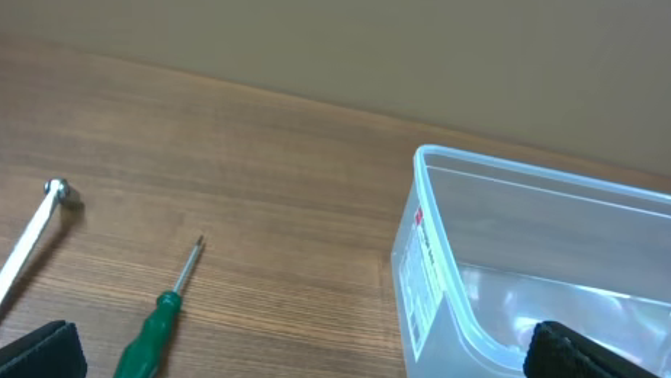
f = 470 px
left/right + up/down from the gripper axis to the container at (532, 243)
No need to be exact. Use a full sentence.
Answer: To center the container at (532, 243) on the tool axis, the gripper moves 18 centimetres to the right and 14 centimetres down.
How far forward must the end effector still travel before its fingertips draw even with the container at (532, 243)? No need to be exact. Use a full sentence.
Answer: The forward distance from the fingertips along the gripper's pointing direction to the container is 25 centimetres.
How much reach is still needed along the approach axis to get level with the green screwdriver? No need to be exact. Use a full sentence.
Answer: The forward distance from the fingertips along the gripper's pointing direction to the green screwdriver is 11 centimetres.
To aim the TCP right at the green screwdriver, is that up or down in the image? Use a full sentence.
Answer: To be aimed dead at the green screwdriver, I should move in my camera view down.
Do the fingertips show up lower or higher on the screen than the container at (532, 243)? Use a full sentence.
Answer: In the image, the fingertips appear lower than the container at (532, 243).
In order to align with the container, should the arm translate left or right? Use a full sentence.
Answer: Aligning the TCP with the container requires a shift to the right.
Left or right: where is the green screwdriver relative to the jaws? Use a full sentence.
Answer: In the photo, the green screwdriver is found to the left of the gripper.
